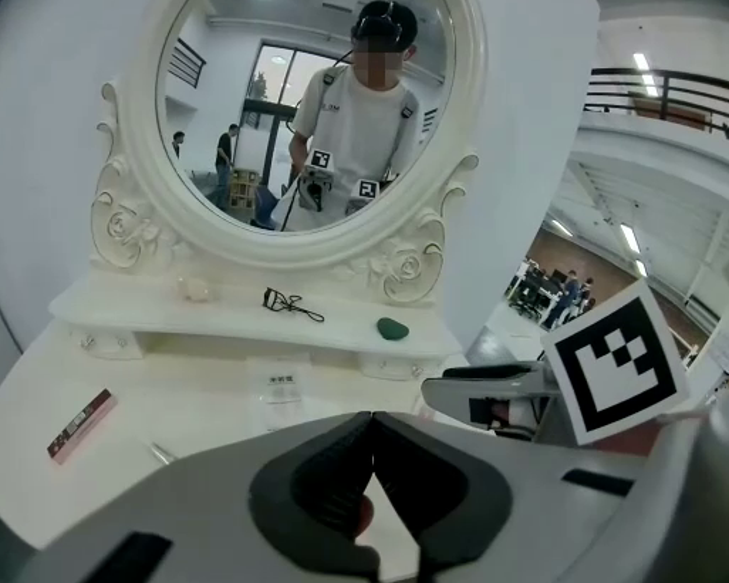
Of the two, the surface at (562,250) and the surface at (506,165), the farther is the surface at (562,250).
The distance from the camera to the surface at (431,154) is 12.5 inches.
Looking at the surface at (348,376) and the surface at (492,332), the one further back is the surface at (492,332).
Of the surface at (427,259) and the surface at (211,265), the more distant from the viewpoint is the surface at (427,259).
